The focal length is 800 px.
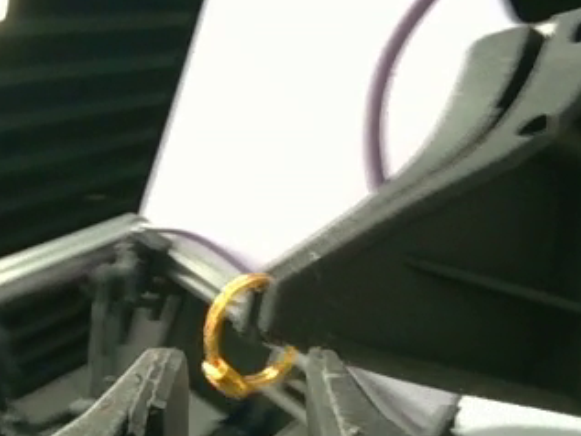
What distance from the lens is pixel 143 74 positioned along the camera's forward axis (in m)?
2.920

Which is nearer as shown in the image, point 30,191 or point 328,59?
point 328,59

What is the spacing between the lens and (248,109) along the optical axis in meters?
0.906

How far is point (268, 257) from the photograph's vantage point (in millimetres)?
940

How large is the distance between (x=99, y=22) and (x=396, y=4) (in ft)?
6.482

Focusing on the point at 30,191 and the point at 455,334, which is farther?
the point at 30,191

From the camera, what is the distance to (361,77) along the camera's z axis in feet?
2.688

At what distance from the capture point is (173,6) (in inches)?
111.89

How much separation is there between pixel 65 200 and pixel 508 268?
112.10 inches

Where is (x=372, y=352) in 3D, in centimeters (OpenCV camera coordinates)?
(1.7, 2.8, 16.5)

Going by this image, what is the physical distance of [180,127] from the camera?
3.175 ft

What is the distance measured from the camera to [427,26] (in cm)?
77.0

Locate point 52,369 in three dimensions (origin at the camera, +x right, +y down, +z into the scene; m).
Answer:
(-1.061, 0.673, 3.482)

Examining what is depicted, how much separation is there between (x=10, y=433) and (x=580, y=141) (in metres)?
0.672

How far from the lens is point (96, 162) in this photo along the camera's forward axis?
294.5cm

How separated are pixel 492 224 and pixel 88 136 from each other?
2.777 m

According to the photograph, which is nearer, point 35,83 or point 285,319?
point 285,319
